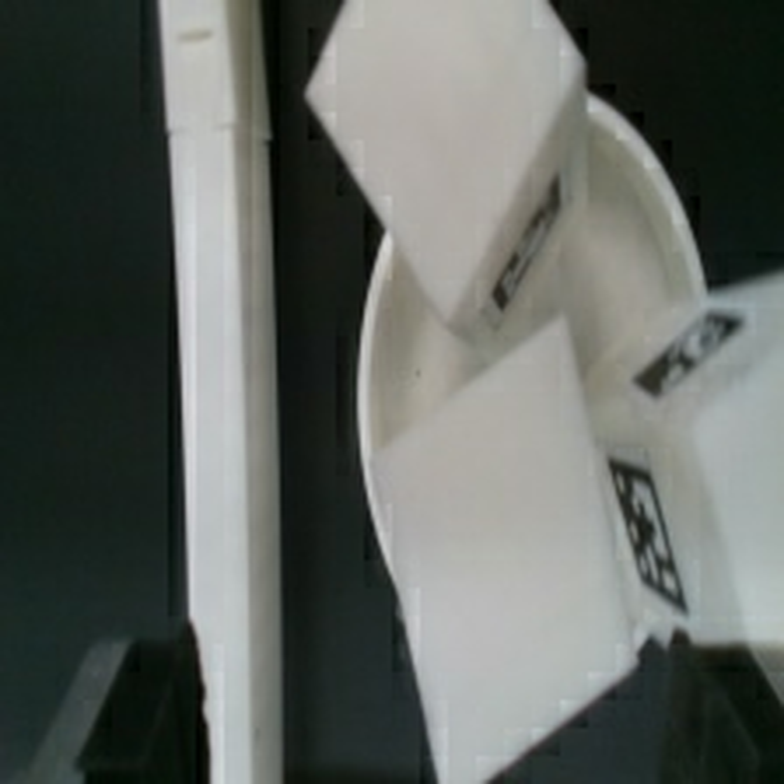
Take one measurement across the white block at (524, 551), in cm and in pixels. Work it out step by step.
True size ~ 3.6 cm
Edges: (396, 581), (611, 531)
Size in pixels = sqrt((611 - 396)**2 + (581 - 531)**2) = 221 px
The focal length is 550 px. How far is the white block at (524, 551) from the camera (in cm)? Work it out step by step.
Depth = focal length * true size / size in pixels = 550 * 3.6 / 221 = 9.0 cm
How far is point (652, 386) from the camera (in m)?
0.12
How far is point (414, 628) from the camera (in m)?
0.10
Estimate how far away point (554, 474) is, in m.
0.09
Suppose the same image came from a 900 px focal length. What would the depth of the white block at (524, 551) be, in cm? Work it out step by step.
Depth = focal length * true size / size in pixels = 900 * 3.6 / 221 = 14.7 cm
